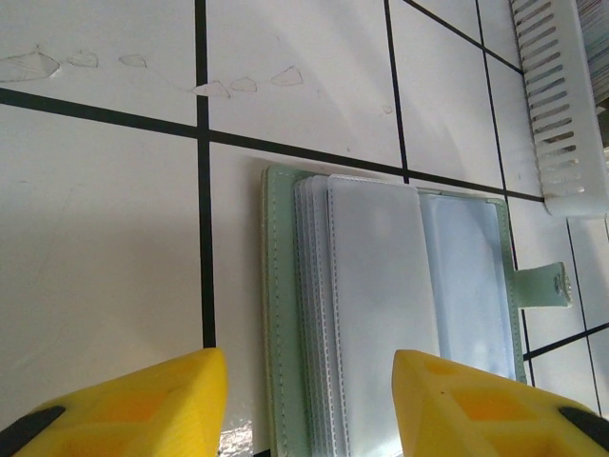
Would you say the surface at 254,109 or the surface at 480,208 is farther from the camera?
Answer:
the surface at 480,208
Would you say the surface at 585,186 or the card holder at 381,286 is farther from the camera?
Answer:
the surface at 585,186
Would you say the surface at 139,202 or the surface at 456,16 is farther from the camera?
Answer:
the surface at 456,16
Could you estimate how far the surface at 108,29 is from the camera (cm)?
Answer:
approximately 10.5 cm
